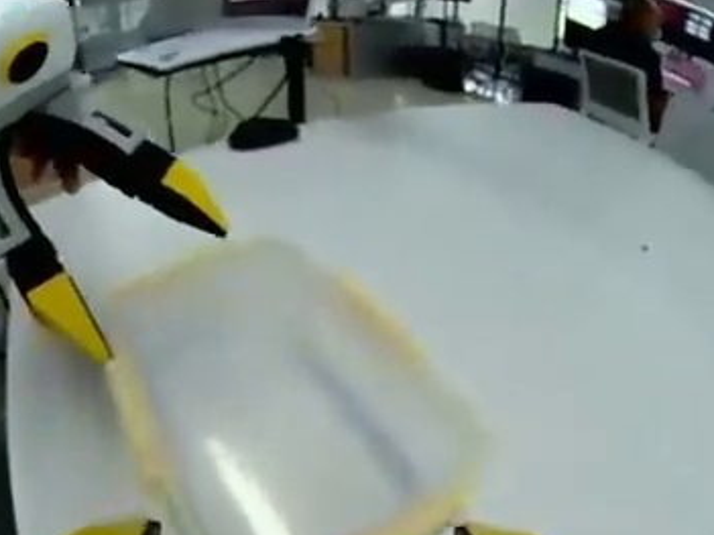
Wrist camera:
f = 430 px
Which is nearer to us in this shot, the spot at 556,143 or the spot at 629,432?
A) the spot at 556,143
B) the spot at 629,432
B) the spot at 629,432
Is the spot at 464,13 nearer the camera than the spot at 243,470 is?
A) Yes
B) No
B) No
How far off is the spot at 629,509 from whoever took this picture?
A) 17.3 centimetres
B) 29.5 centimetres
A) 17.3 centimetres
